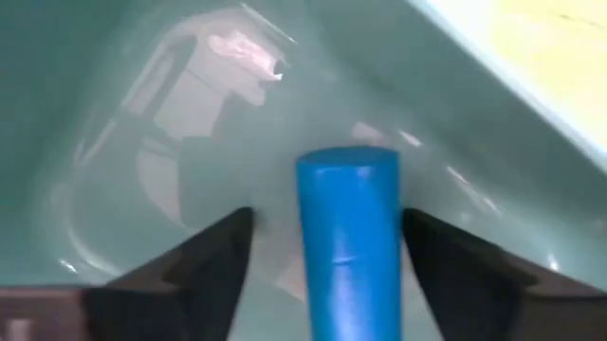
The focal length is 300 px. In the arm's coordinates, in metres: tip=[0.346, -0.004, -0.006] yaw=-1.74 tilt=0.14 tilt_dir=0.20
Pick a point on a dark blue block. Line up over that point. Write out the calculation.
Dark blue block: pixel (349, 232)
Spot straight below the gripper: (332, 218)
Gap right in the image ≈ 0.005 m
Gap up in the image ≈ 0.002 m
Image right, in the arm's axes = (cos(yaw), sin(yaw)) = (cos(-1.74), sin(-1.74)) = (-0.168, -0.986)
Image up, in the arm's axes = (-sin(yaw), cos(yaw)) = (0.986, -0.168)
Move = gap right × image right + gap up × image up = 0.005 × (-0.168, -0.986) + 0.002 × (0.986, -0.168) = (0.001, -0.005) m
Goal = tip + move = (0.346, -0.004) + (0.001, -0.005) = (0.347, -0.009) m
Distance to move = √(0.001² + (-0.005)²) = 0.005 m
Lined up before the move (within 0.02 m)? 0.005 < 0.02, so yes
